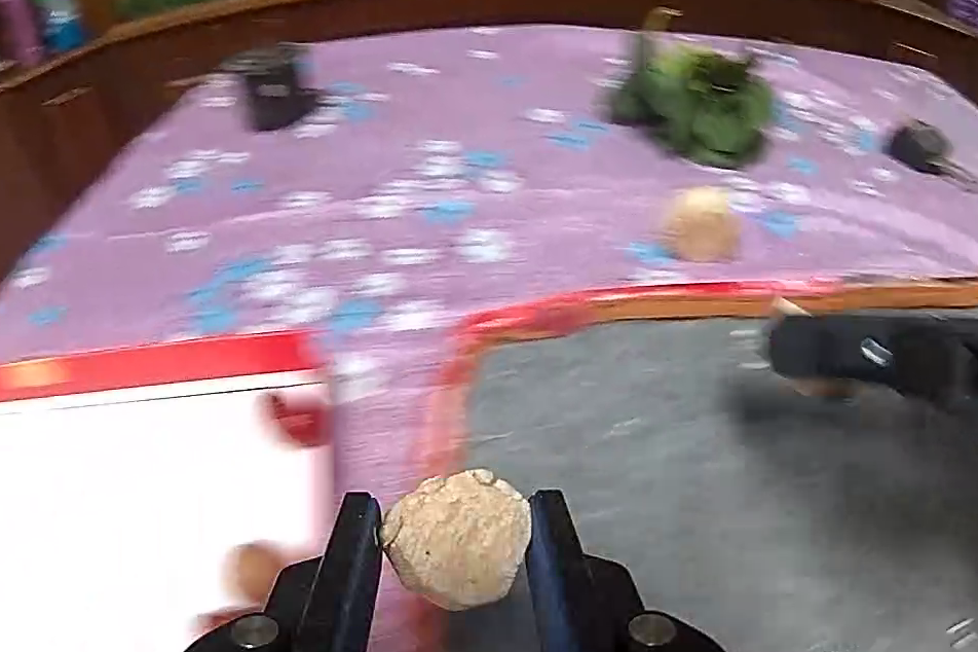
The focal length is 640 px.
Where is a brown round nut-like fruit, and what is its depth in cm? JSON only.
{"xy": [456, 542], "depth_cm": 10.7}
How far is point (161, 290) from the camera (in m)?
0.327
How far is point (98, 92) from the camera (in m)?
1.211
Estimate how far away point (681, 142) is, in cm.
38.4
